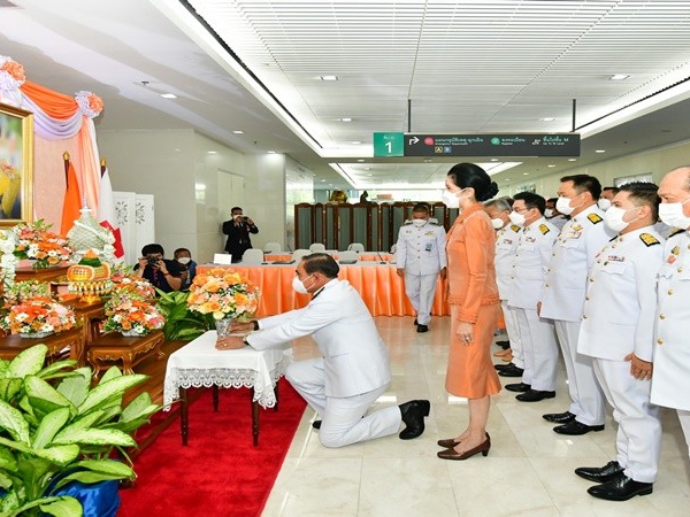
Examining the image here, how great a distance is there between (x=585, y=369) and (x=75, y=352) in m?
3.35

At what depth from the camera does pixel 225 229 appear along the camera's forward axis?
1235 cm

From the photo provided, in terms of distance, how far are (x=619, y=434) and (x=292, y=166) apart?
14240 mm

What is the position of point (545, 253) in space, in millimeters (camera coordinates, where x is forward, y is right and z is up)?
(5066, 1640, 42)

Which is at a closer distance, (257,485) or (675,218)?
(675,218)

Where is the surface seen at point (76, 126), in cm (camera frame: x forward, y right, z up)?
(706, -292, 143)

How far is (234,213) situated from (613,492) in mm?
10001

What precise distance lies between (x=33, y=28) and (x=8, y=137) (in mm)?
1144

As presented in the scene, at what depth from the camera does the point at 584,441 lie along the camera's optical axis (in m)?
3.90

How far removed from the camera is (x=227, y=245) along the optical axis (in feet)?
40.5

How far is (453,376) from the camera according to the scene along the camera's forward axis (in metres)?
3.48

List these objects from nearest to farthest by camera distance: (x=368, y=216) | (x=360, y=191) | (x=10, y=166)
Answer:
(x=10, y=166) → (x=368, y=216) → (x=360, y=191)

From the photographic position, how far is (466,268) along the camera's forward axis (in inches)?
131

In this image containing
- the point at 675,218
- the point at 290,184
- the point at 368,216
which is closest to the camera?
the point at 675,218

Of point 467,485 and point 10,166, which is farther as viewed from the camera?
point 10,166

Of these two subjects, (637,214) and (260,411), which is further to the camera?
(260,411)

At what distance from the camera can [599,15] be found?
5452mm

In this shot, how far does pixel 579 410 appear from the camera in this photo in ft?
13.7

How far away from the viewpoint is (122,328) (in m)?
4.43

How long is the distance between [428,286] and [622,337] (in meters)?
5.05

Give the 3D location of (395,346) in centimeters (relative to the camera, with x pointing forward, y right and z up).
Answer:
(701, 56, -98)

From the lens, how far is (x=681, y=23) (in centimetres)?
568

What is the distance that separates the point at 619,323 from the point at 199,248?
9255 millimetres
